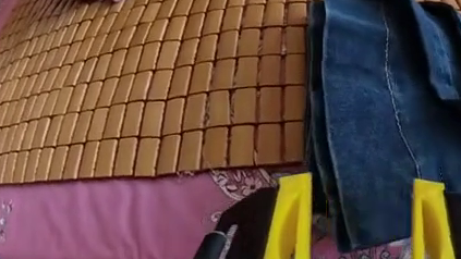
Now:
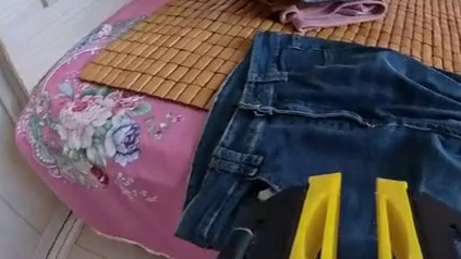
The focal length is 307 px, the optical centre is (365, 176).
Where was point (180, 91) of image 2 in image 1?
[6, 167]
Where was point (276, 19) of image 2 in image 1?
out of view
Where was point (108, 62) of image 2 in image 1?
out of view
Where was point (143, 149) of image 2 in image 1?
out of view
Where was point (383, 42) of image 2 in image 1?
out of view
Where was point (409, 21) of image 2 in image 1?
out of view
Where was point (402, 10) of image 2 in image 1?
out of view
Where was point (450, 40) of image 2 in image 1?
out of view
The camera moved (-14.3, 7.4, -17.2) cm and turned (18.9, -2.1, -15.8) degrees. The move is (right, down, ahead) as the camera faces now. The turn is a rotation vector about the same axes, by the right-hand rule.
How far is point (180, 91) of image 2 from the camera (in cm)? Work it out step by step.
In image 1: (6, 167)
Lens distortion: too large to triangulate
Depth by eye ~ 41.1 cm
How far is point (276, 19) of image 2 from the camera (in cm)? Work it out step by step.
In image 1: out of view, so can't triangulate
Depth by eye ~ 58.2 cm
